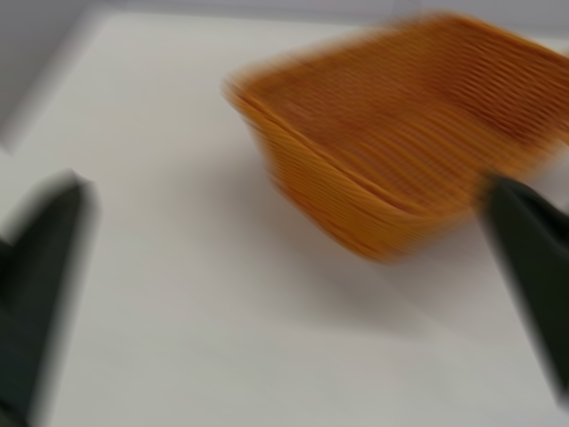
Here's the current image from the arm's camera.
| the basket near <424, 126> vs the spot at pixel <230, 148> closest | spot at pixel <230, 148> |
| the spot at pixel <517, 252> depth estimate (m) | 0.109 |
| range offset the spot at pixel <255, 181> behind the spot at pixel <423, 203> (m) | 0.103 |
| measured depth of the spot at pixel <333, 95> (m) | 0.469 |
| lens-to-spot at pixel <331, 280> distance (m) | 0.353 |
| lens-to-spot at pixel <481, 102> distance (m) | 0.525 |
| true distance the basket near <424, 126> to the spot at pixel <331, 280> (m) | 0.229 |
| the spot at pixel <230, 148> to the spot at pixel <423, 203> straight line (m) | 0.189 |
